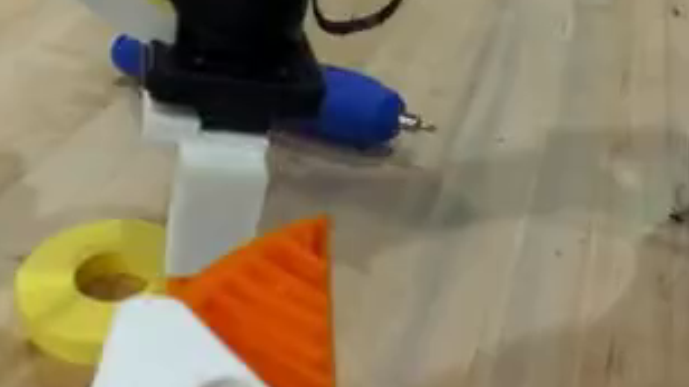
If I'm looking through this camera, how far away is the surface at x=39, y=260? around 0.394 m
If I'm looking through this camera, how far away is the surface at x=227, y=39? around 0.303 m
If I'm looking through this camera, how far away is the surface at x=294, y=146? around 0.530 m
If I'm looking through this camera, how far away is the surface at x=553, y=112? around 0.603 m
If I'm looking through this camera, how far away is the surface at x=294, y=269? around 0.170 m
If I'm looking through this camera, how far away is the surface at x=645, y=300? around 0.439 m
